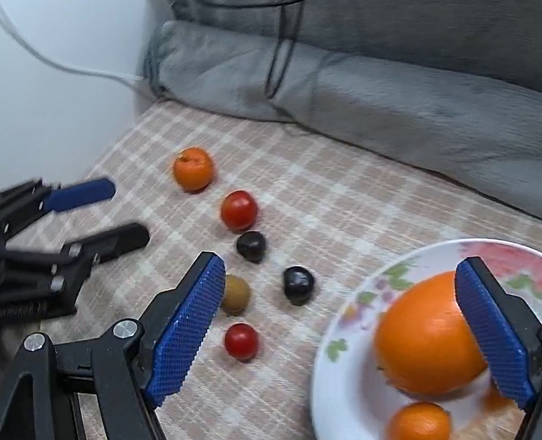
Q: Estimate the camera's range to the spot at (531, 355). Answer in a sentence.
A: I'd estimate 5.9 cm.
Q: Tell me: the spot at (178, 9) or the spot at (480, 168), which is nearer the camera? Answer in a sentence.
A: Pretty sure it's the spot at (480, 168).
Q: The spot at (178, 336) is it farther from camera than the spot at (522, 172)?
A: No
